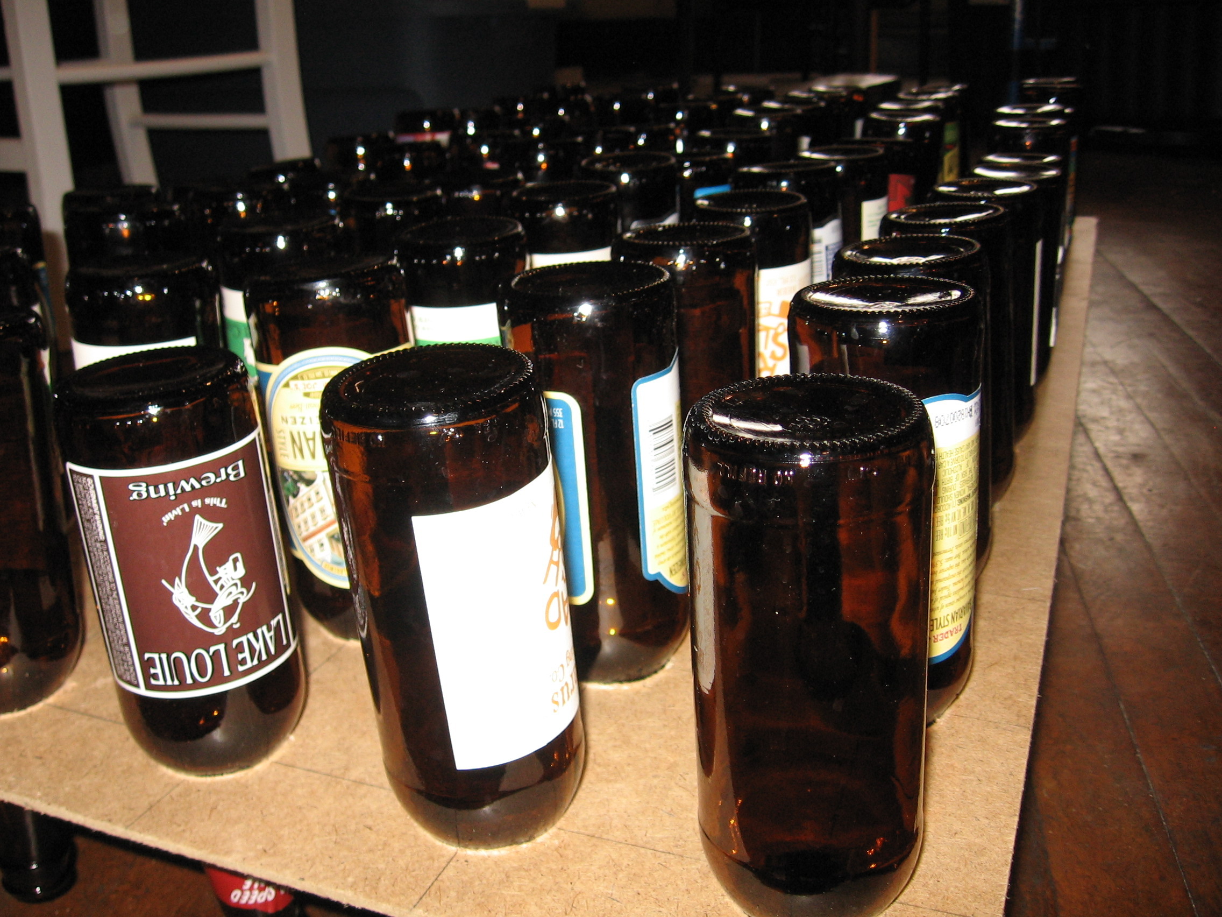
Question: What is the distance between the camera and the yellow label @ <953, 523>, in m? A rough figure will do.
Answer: 0.50 meters

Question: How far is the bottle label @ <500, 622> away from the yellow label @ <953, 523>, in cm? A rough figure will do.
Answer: 15 centimeters

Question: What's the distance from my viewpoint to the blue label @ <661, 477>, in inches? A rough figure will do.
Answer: 21 inches

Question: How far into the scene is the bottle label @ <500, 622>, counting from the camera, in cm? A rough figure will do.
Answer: 46 centimeters

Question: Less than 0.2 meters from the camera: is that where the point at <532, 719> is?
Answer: no

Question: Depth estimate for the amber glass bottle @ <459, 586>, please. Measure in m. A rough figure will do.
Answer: 0.45 meters

